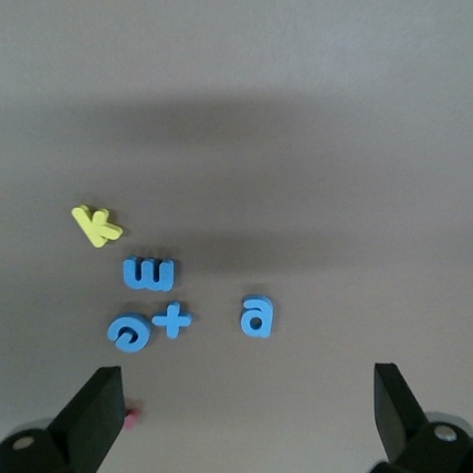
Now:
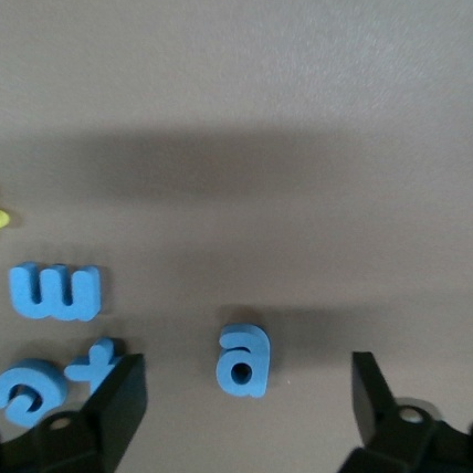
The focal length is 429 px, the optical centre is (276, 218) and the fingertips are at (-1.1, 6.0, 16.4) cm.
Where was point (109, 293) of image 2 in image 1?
[179, 275]
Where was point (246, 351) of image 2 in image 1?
[259, 311]
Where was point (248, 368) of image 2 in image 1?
[259, 320]
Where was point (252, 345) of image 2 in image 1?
[262, 307]
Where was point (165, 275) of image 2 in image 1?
[212, 266]
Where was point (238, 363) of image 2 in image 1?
[254, 317]
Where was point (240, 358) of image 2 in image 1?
[255, 314]
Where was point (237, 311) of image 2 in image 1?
[255, 286]
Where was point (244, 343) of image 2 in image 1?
[258, 305]
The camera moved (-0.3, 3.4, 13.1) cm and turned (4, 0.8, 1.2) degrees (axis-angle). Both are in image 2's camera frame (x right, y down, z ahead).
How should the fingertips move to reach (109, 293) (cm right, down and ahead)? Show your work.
Match in image 1: (179, 275)
Lens distortion: small
Without the rotation = (179, 275) rotated by (-4, -0.8, -1.2) degrees = (173, 308)
Shift in x = 173 - 109 = 64 px
Pixels from centre = 173 - 276 = -103 px
Depth = (focal length · move right - pixels from centre · move ahead) / shift = (429 · (-0.3) - (-103) · 13.1) / 64 = (-128.7 - (-1349.3)) / 64 = 1220.6 / 64 = 19.1 cm
Right of the camera = (x - centre x) · depth / focal length = (109 - 276) · 19.1 / 429 = -7.4 cm
Down from the camera = (y - centre y) · depth / focal length = (293 - 218) · 19.1 / 429 = 3.3 cm
Offset = (right, down, depth) - fingertips = (-7.4, 3.3, 19.1) - (-1.1, 6.0, 16.4) = (-6.3, -2.7, 2.7) cm
Between the fingers? no
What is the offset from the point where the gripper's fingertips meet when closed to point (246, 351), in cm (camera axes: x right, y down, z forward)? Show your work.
Match in image 1: (259, 311)
Lens distortion: small
Without the rotation = (259, 311) rotated by (-4, -0.8, -1.2) degrees = (255, 343)
Shift in x = 255 - 246 = 9 px, too small to triangulate
Depth ≈ 19.1 cm
Right of the camera = (x - centre x) · depth / focal length = (246 - 276) · 19.1 / 429 = -1.3 cm
Down from the camera = (y - centre y) · depth / focal length = (351 - 218) · 19.1 / 429 = 5.9 cm
Offset = (right, down, depth) - fingertips = (-1.3, 5.9, 19.1) - (-1.1, 6.0, 16.4) = (-0.2, -0.1, 2.7) cm
Between the fingers? no
